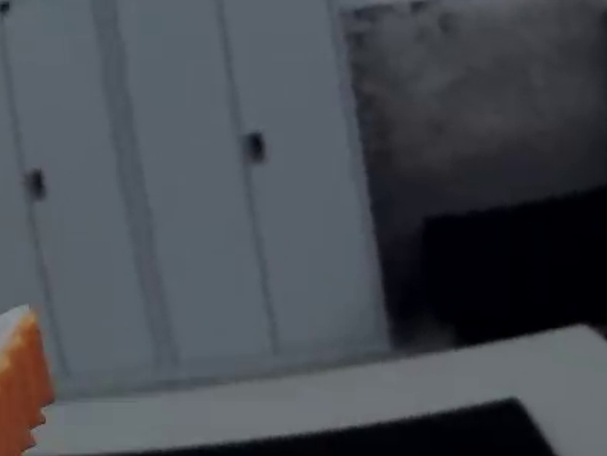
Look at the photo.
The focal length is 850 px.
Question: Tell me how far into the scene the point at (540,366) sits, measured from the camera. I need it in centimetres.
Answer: 104.9 centimetres

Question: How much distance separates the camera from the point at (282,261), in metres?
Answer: 3.562 metres

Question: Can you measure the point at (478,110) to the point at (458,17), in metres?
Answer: 0.458 metres

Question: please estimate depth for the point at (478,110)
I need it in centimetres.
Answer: 395.1 centimetres

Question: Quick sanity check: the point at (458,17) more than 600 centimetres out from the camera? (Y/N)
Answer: N

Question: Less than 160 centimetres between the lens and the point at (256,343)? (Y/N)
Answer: N

